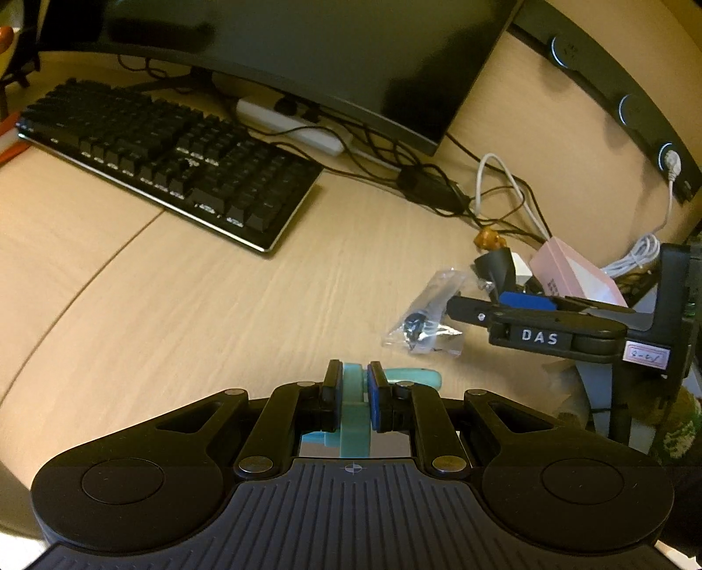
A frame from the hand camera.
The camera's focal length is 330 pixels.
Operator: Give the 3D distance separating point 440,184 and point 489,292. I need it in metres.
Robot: ~0.18 metres
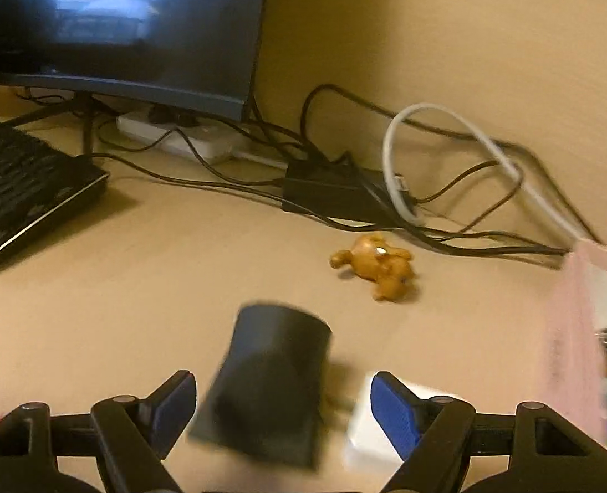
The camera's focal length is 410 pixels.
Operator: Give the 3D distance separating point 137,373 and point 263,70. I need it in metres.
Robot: ~0.35 metres
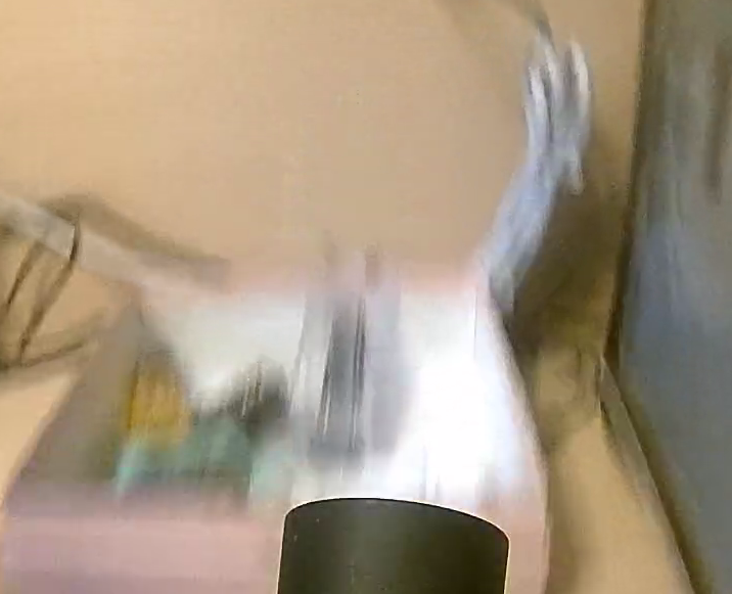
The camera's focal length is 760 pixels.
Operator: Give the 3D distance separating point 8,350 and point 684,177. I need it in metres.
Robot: ~0.43 metres
